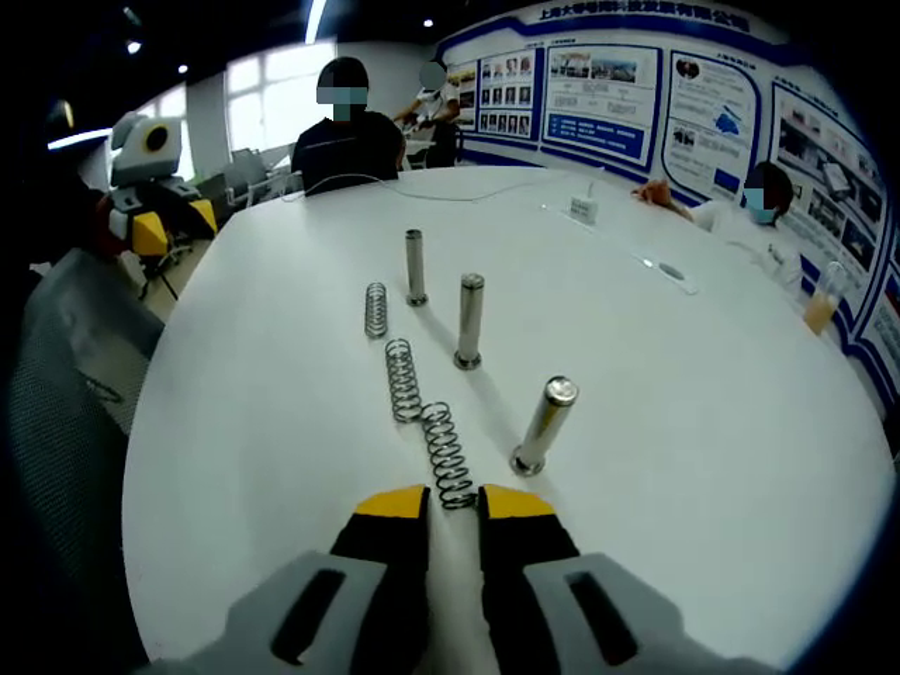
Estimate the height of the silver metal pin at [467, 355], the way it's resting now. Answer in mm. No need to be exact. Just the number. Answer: 58
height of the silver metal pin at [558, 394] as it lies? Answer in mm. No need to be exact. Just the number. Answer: 59
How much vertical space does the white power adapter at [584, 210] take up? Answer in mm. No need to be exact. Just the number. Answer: 41
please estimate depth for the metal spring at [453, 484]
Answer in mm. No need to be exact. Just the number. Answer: 125
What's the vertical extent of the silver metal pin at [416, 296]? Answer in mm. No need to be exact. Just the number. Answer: 57
